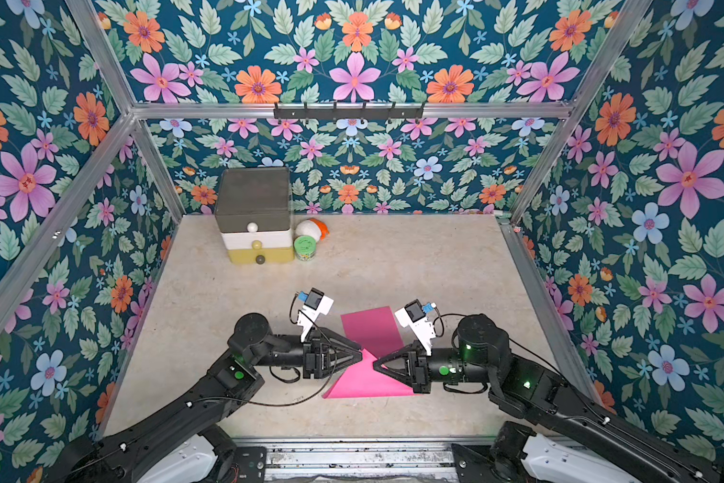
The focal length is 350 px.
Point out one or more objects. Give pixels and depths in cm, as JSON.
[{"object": "orange white plush toy", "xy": [308, 226], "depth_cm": 111.3}, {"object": "black hook rail", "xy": [335, 114], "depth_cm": 94.8}, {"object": "green lidded can", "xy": [305, 247], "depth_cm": 107.0}, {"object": "small drawer cabinet", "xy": [253, 217], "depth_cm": 94.5}]
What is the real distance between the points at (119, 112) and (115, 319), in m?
0.55
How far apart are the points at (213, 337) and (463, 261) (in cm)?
78.3
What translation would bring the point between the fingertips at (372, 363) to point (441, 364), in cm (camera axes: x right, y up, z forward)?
10.9, 1.9, -5.8
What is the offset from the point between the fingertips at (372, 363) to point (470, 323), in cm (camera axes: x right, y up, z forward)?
14.2, 9.5, -9.7
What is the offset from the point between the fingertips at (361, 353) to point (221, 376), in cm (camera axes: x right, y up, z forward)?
-23.8, -2.4, -4.9
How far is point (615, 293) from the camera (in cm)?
85.1
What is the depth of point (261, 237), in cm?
101.5
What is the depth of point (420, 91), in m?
0.93
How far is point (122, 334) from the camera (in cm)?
95.2
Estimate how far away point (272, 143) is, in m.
1.04
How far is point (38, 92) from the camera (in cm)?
67.7
